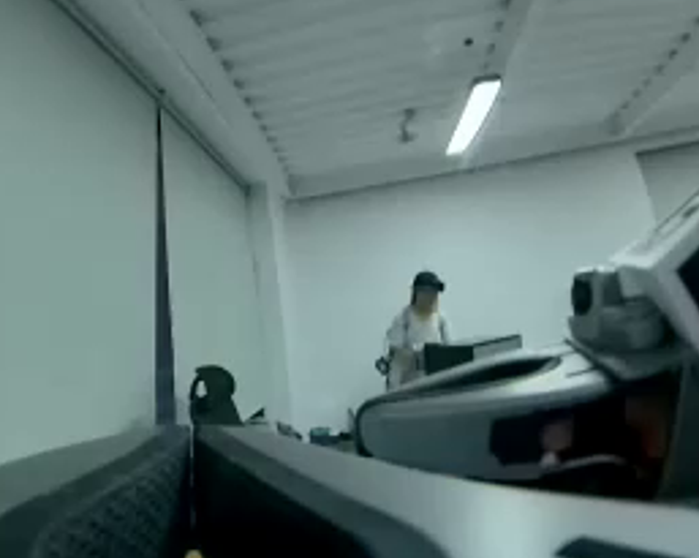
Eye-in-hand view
Give me the depth of the spot at [107, 281]. Measure in feet. Roughly is fine. Number only. -> 5
How far is the spot at [507, 91] from where the picture was taken? Measure in feet. Roughly is fine. Number only. -> 11
distance from camera to the spot at [123, 238]? Measure in feet. Roughly is fine. Number only. -> 5
Camera distance of the spot at [441, 153]? Measure in feet. Roughly is fine. Number only. -> 15
